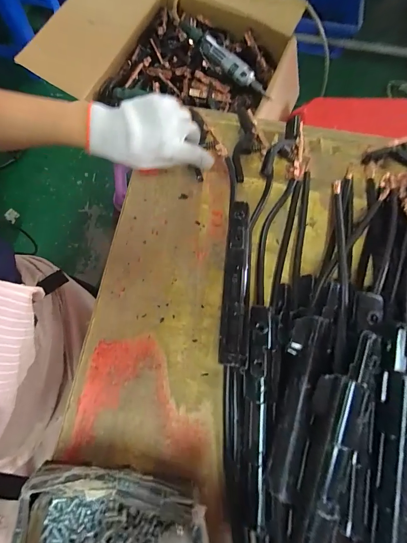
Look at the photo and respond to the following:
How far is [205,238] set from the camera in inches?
16.74

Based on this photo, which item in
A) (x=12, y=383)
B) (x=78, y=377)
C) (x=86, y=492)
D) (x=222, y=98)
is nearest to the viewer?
(x=12, y=383)

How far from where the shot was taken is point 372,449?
12.83 inches

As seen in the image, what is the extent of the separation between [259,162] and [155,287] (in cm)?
24.0

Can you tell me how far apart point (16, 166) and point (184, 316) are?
3.935 ft

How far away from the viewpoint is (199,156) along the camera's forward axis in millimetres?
379

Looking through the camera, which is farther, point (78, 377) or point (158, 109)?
point (78, 377)

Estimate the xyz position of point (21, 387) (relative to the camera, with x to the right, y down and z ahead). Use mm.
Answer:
(-223, 135, 363)

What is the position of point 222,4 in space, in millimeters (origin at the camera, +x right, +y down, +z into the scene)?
(49, -665, 654)

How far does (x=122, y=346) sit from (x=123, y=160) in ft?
0.766

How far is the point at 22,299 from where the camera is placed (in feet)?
0.801

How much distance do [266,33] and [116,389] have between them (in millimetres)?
806

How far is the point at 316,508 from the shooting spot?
30.4 cm

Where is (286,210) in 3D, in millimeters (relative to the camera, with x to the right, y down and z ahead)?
(110, -95, 446)

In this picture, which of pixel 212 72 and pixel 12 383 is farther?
pixel 212 72

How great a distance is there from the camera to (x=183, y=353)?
1.312ft

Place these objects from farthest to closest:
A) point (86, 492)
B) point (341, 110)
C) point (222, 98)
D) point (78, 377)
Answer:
1. point (341, 110)
2. point (222, 98)
3. point (78, 377)
4. point (86, 492)

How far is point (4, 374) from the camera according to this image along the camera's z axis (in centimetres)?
24.3

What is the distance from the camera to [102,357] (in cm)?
38.4

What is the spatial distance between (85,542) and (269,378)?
241 mm

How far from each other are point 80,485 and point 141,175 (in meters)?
0.363

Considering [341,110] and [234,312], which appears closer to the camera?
[234,312]

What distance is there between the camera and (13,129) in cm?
31.0
